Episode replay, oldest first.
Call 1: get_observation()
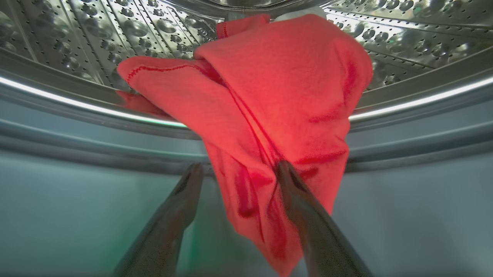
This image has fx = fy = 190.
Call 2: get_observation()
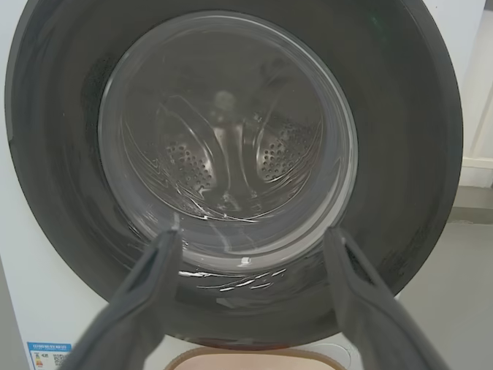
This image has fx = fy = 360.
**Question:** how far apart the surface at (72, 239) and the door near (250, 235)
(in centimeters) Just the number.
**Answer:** 22.5

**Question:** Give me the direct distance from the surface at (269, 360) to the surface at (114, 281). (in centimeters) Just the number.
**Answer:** 27.3

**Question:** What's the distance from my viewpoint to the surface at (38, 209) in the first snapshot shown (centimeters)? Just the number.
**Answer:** 9.0

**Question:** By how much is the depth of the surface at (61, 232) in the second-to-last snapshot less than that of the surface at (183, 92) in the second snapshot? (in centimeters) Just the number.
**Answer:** 34.9

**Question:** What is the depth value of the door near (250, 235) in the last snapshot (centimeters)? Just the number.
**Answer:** 49.6

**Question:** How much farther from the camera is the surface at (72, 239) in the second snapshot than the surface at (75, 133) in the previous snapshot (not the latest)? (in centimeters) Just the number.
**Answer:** 33.3

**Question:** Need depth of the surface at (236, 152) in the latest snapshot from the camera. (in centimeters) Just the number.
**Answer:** 47.9

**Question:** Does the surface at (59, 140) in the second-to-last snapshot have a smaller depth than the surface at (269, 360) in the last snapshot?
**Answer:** yep

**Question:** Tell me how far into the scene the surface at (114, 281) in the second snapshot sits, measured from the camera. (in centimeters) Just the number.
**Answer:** 46.8

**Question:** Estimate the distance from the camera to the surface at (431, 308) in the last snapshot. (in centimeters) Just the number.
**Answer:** 88.8

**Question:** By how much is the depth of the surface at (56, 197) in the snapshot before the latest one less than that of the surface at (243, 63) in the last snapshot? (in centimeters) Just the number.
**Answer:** 32.0

